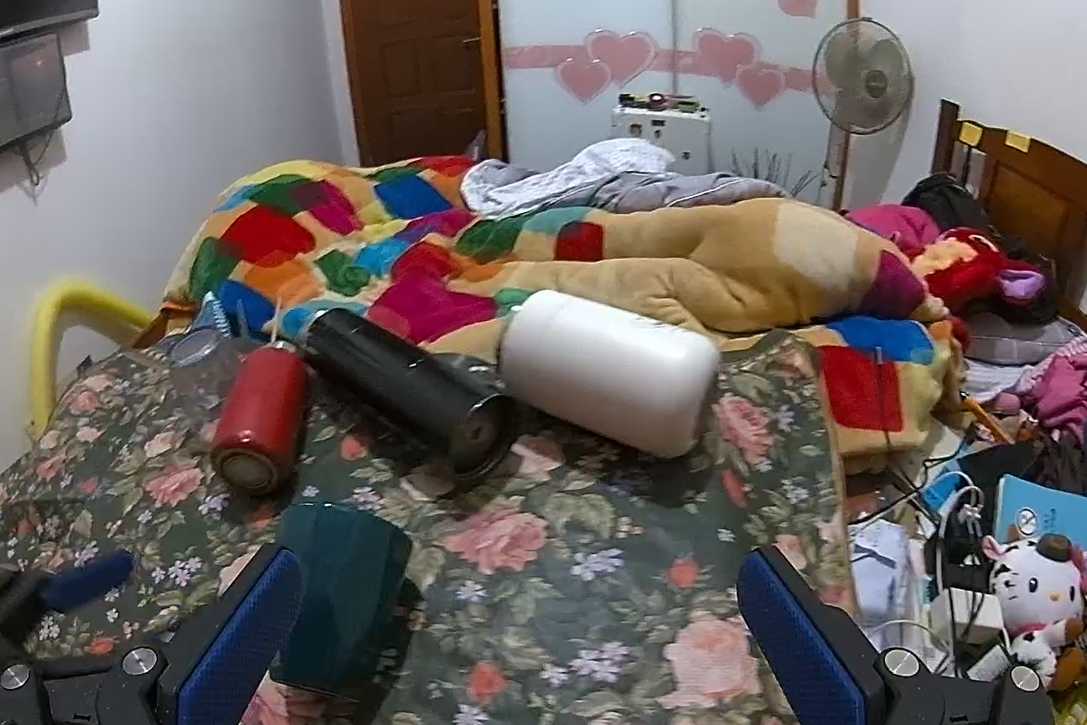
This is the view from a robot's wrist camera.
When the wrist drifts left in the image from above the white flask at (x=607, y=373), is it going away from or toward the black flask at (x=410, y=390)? toward
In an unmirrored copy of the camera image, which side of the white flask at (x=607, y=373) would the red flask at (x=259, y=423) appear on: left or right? left
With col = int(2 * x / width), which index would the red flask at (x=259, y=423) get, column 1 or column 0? column 0
